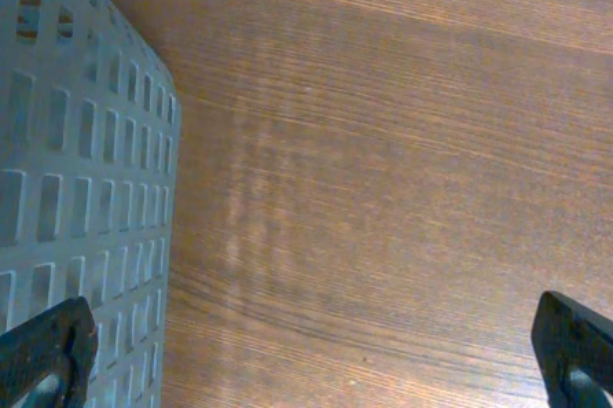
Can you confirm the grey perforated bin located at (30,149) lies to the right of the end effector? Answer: No.
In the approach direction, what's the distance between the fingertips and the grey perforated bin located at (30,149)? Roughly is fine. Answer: I'd say 8 centimetres.
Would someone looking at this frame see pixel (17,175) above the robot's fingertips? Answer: Yes.
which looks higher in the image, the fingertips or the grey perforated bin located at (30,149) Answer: The grey perforated bin located at (30,149) is higher in the image.
